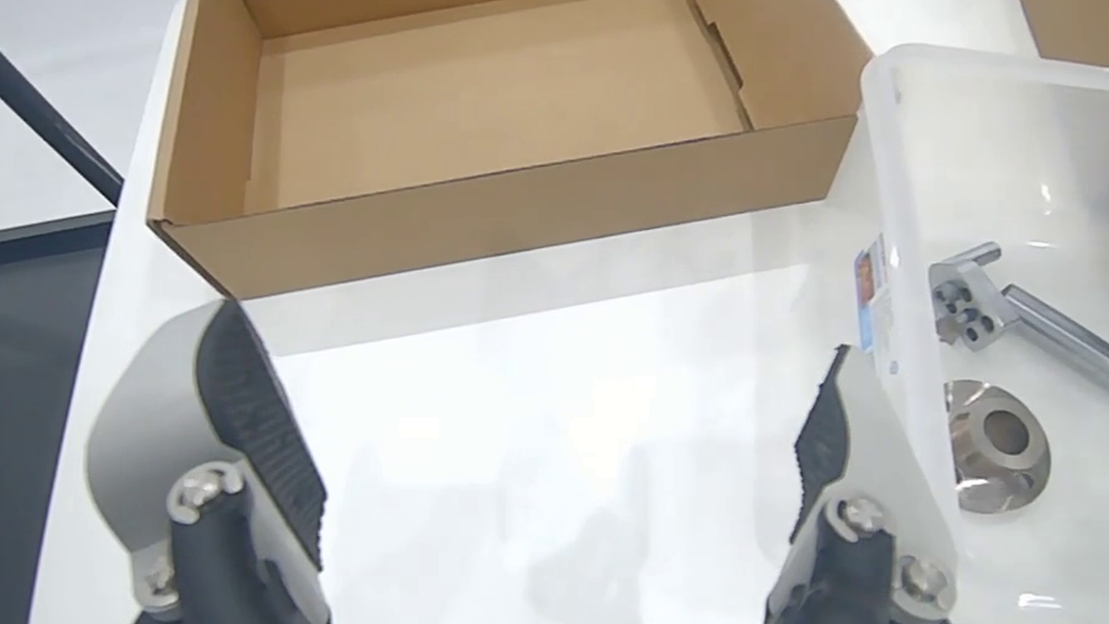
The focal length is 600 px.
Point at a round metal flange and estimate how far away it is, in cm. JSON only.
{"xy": [998, 442], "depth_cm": 23.9}
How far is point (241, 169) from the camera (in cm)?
32.3
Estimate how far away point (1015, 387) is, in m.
0.254
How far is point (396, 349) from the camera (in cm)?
28.1
